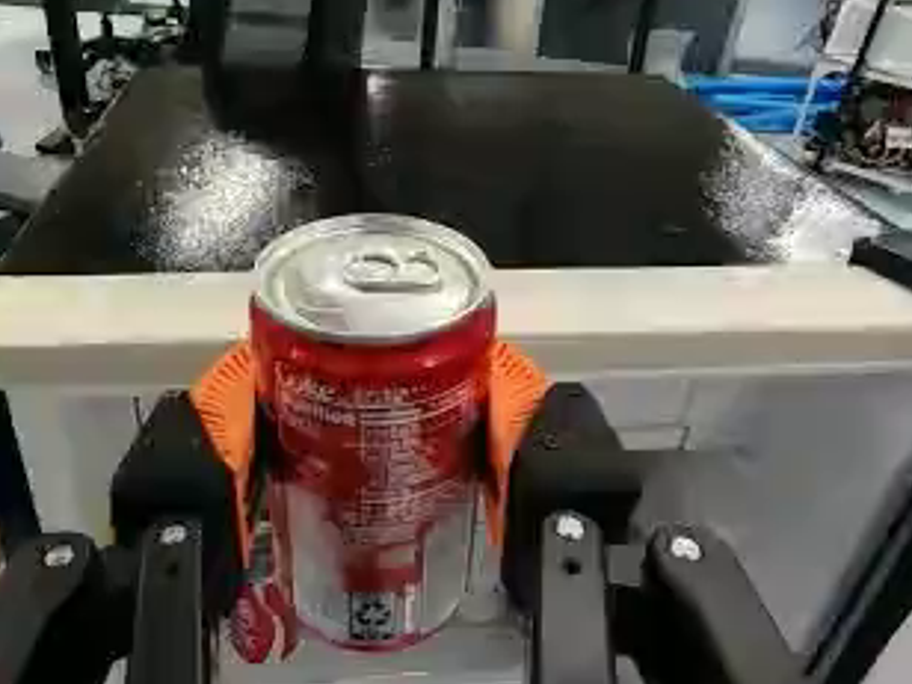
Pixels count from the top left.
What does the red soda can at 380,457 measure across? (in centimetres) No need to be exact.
4 cm, roughly.
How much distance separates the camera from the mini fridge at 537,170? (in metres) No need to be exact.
I'd say 0.44 m.
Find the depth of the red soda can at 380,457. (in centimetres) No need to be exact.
15 cm.
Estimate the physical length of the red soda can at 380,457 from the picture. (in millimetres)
around 111 mm
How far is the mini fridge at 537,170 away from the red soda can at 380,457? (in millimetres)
319 mm or so.
